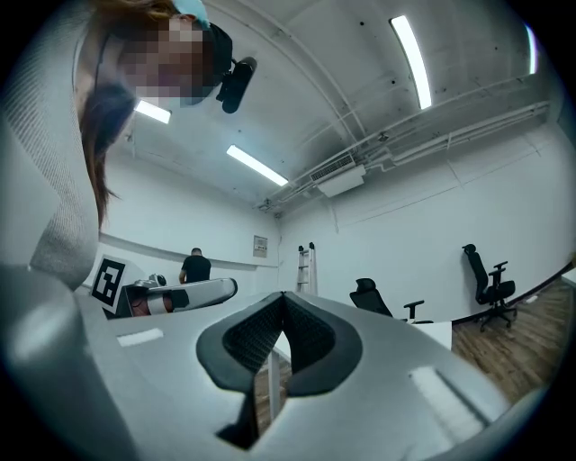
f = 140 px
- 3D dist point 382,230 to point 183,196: 3.88 m
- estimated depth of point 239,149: 1.79 m
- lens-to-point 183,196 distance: 2.34 m
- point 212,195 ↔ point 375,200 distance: 3.47 m
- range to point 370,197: 2.46 m
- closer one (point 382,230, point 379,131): point 379,131
